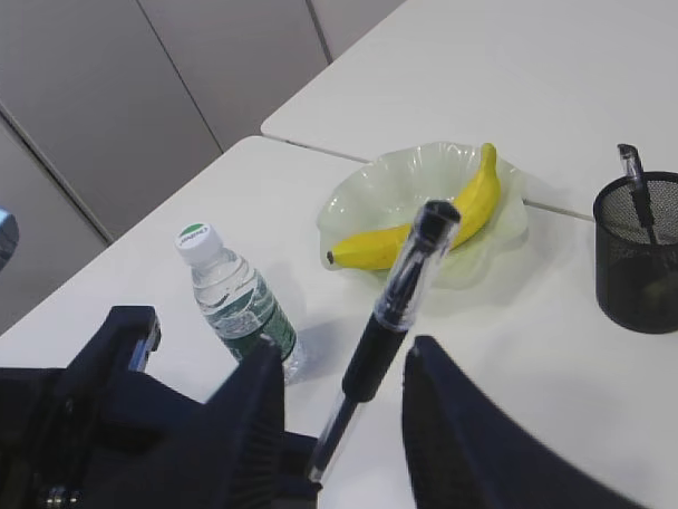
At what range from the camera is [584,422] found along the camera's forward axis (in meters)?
0.415

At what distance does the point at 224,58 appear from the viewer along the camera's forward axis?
145.1cm

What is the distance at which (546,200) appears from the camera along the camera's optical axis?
58.9 cm

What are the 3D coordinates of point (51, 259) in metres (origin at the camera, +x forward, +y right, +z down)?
(1.247, -0.645, 0.011)

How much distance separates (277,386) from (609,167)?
588 mm

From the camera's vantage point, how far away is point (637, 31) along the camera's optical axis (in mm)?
758

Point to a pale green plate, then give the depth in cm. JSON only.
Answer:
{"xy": [378, 192], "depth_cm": 63.7}

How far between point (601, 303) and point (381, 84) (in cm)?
55.2

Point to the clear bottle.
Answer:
[238,304]

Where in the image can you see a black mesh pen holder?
(646, 251)

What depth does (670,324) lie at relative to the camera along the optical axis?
17.16 inches

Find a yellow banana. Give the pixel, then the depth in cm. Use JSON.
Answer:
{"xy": [475, 200], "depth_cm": 55.3}

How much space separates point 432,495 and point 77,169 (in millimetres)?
1317

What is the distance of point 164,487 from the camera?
0.068 m

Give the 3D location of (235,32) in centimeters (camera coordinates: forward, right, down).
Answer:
(143.8, -27.2, -58.5)

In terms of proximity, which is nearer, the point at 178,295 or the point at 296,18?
the point at 178,295

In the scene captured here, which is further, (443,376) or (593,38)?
(593,38)

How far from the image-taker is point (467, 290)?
536 millimetres

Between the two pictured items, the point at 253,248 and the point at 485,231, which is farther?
the point at 253,248

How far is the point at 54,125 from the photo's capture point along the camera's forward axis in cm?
118.2

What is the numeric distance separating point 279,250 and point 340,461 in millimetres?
290
